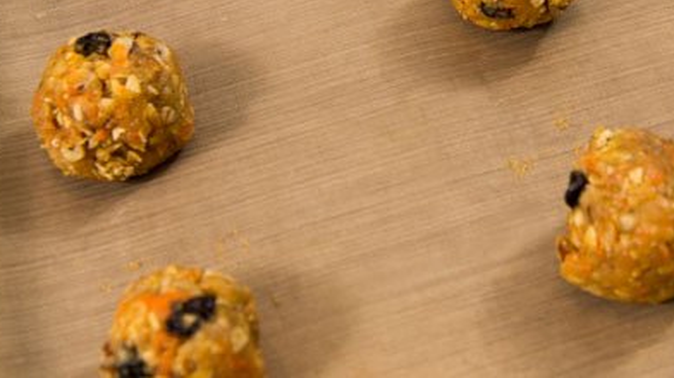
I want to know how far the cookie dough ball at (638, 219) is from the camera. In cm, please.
47.4 centimeters
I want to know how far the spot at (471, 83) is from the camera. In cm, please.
53.1 centimeters
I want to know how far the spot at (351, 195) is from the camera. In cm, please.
50.6 centimeters
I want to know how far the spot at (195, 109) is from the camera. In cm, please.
52.6 centimeters
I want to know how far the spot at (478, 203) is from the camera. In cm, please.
50.3 centimeters
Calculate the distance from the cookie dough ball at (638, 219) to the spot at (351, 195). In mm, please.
77 millimeters
